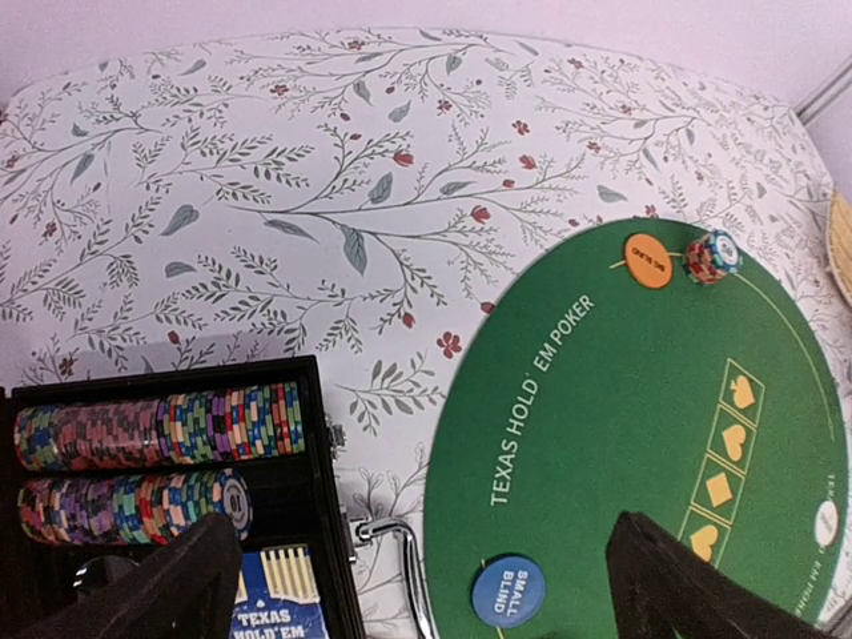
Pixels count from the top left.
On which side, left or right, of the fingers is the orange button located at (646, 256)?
right
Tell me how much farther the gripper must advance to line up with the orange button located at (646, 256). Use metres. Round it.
0.27
